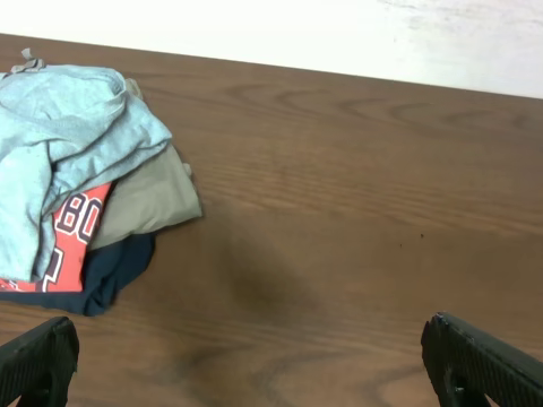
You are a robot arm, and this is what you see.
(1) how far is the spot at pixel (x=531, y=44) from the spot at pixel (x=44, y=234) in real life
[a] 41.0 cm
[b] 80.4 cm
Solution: b
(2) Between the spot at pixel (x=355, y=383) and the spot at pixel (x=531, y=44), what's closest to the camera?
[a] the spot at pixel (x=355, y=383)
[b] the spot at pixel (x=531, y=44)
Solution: a
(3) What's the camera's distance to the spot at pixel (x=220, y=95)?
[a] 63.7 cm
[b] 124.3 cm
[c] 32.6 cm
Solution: a
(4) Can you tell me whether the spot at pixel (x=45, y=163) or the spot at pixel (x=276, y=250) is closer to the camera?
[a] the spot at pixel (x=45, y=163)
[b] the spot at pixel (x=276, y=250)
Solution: a
